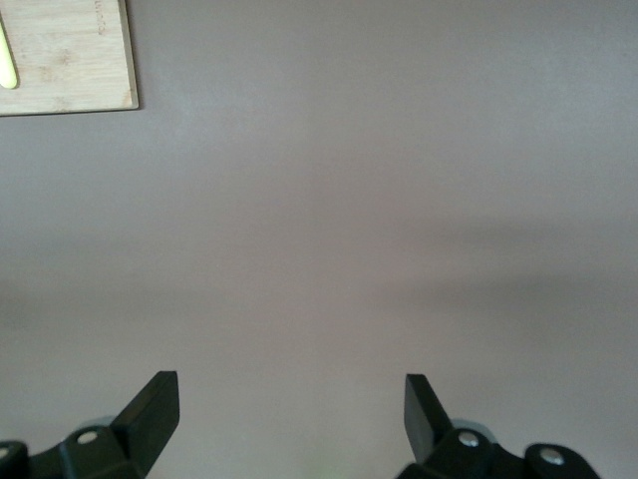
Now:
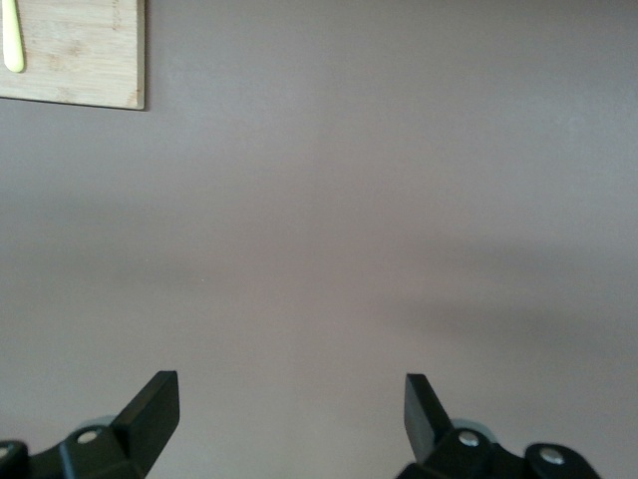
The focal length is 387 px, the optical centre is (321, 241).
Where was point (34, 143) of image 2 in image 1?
[36, 156]
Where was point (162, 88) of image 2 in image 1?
[154, 84]
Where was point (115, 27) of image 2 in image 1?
[100, 31]
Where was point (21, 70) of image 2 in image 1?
[15, 86]
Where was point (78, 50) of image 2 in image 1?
[68, 59]
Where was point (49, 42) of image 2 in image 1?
[38, 55]
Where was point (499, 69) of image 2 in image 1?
[472, 21]
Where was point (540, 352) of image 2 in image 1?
[547, 286]
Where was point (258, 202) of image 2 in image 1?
[261, 181]
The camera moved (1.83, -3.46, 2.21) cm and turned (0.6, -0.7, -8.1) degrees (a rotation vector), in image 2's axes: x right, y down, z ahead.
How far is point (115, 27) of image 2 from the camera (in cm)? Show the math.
In image 1: (100, 31)
Lens distortion: small
With the camera's turn undone = (100, 31) rotated by (-0.6, 0.7, 8.1) degrees = (139, 9)
Disparity in x = 139 - 115 = 24 px
Pixels from centre = 139 - 321 = -182 px
Depth = (focal length * move right - pixels from centre * move ahead) / disparity = (387 * 1.83 - (-182) * 2.21) / 24 = (708.21 - (-402.22)) / 24 = 1110.43 / 24 = 46.3 cm
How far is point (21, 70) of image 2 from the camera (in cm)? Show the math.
In image 1: (15, 86)
Lens distortion: small
With the camera's turn undone = (15, 86) rotated by (-0.6, 0.7, 8.1) degrees = (48, 51)
Disparity in x = 48 - 21 = 27 px
Pixels from centre = 48 - 321 = -273 px
Depth = (focal length * move right - pixels from centre * move ahead) / disparity = (387 * 1.83 - (-273) * 2.21) / 27 = (708.21 - (-603.33)) / 27 = 1311.54 / 27 = 48.6 cm
